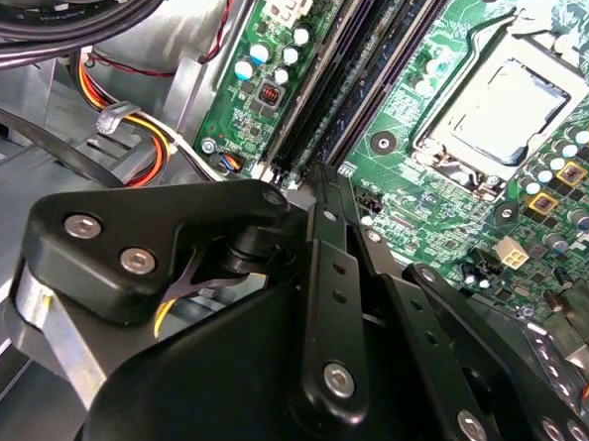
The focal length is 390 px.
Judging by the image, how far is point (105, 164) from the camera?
21.2 centimetres

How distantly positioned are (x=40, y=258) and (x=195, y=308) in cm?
20.3

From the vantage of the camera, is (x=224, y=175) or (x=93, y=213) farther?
(x=224, y=175)

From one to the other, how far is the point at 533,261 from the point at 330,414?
20.1 centimetres

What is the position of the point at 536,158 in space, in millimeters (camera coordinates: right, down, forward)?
(115, -30, 184)

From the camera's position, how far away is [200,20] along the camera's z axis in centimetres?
18.1

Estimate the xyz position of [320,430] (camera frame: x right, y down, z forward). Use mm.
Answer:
(4, 33, 61)

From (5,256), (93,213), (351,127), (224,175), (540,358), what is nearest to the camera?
(93,213)

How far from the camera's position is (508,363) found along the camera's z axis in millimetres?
95

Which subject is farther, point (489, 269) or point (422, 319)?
point (489, 269)

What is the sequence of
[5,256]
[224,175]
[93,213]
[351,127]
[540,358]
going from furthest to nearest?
1. [540,358]
2. [224,175]
3. [351,127]
4. [5,256]
5. [93,213]

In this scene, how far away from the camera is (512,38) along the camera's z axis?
0.514ft

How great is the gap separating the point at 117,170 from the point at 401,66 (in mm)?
125

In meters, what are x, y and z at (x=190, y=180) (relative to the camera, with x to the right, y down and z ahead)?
(-0.058, -0.022, 0.221)

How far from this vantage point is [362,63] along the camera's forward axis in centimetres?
16.5

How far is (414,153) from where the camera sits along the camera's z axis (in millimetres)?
188

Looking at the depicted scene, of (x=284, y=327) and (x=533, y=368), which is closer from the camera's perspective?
(x=284, y=327)

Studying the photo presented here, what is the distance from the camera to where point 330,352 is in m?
0.07

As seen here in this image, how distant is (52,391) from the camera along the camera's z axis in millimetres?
180

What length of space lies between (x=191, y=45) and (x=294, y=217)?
115 millimetres

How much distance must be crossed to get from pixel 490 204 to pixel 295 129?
0.11 metres

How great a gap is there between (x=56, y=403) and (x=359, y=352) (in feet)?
0.56

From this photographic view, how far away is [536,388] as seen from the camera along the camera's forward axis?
91 mm
